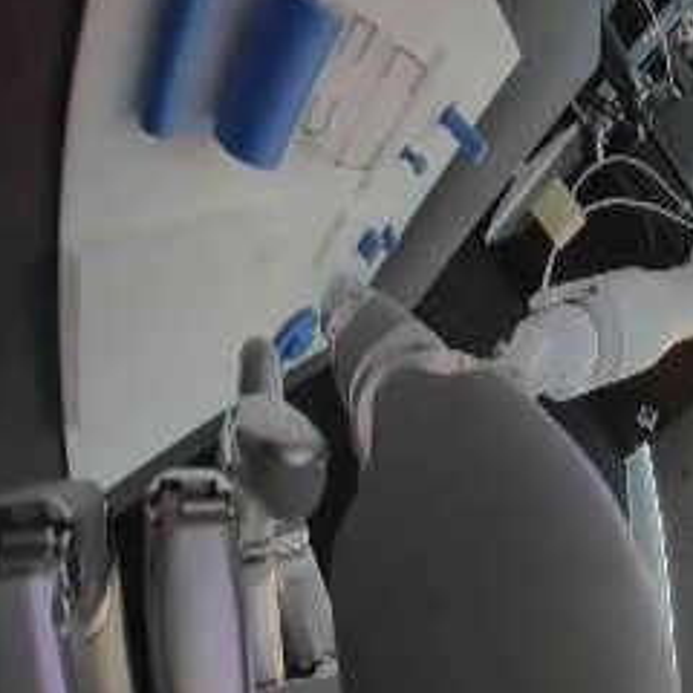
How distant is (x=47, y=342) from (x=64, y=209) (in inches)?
2.45

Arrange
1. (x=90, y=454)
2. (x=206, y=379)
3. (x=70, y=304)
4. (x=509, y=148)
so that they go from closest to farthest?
(x=70, y=304), (x=90, y=454), (x=206, y=379), (x=509, y=148)

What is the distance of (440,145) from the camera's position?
0.36m

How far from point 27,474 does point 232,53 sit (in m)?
0.23

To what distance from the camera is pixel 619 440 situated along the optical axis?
2.54 metres

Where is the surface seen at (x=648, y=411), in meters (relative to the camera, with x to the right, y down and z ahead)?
(2.224, 0.281, 2.360)

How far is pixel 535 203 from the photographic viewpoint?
1.93m

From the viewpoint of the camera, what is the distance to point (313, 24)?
5.02 inches

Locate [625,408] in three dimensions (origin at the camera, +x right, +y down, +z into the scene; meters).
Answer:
(2.073, 0.282, 2.460)

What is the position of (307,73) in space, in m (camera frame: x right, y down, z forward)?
(-0.015, -0.084, 0.139)

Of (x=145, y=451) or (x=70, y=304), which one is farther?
(x=145, y=451)

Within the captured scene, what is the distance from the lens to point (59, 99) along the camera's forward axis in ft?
0.34

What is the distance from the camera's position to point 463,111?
34.5cm

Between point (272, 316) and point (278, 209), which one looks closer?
point (278, 209)

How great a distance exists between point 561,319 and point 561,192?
1.77 m

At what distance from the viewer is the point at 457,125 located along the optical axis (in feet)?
0.98

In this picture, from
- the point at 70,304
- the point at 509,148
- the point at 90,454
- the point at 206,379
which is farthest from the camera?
the point at 509,148

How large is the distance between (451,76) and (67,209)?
0.908ft

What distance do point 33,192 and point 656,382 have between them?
10.478 ft

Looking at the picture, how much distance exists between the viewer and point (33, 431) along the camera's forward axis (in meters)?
0.18

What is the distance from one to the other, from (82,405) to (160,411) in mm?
92

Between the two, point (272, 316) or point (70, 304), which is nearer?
point (70, 304)

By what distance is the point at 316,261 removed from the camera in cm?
34.2
